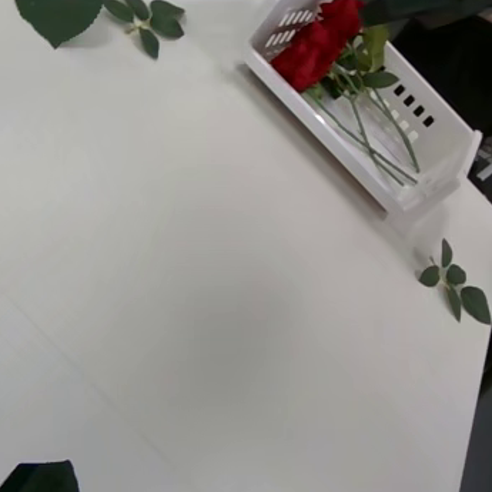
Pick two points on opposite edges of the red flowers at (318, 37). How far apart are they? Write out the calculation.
Actual span ~ 6.4 cm
Edges: (306, 26), (338, 55)
Apparent span = sqrt((338 - 306)**2 + (55 - 26)**2) = 43 px
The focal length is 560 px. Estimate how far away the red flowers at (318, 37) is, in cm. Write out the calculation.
Depth = focal length * actual span / apparent span = 560 * 6.4 / 43 = 83.3 cm
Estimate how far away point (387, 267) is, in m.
0.725
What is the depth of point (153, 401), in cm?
40.3
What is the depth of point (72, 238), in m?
0.441
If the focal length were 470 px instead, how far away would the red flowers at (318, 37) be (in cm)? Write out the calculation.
Depth = focal length * actual span / apparent span = 470 * 6.4 / 43 = 70.0 cm
